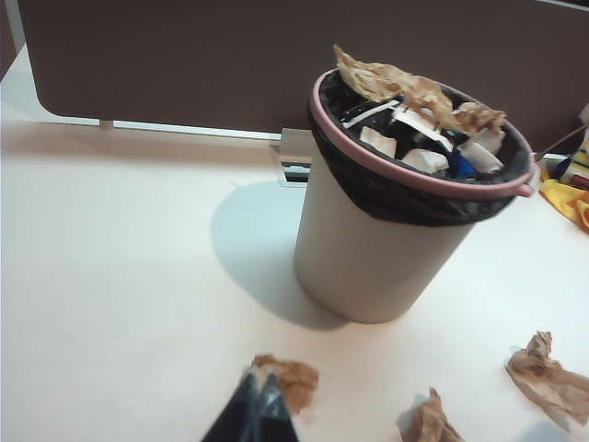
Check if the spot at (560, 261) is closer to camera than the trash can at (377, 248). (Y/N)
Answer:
N
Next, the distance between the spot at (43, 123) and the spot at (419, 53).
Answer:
68.9cm
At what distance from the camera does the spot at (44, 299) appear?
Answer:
49.3cm
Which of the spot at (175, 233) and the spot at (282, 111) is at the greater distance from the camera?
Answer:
the spot at (282, 111)
